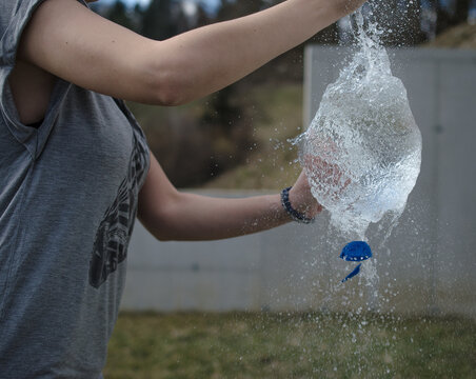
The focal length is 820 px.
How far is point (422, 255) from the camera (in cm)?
118.6
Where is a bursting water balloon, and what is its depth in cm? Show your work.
Pixel: (363, 140)
Edges: (355, 237), (370, 22)
Size in the image = √((370 - 355)² + (237 - 22)²) = 216 px
Actual size ≈ 29.8 cm
Distance = focal length · actual size / size in the image = 820 · 29.8 / 216 = 113.1 cm
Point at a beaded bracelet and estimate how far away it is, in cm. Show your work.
Pixel: (292, 210)
Edges: (281, 191), (305, 223)
Size in the image = √((305 - 281)² + (223 - 191)²) = 40 px
Actual size ≈ 6.0 cm
Distance = focal length · actual size / size in the image = 820 · 6.0 / 40 = 123.0 cm
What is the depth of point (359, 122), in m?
1.136
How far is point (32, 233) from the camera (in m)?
0.988
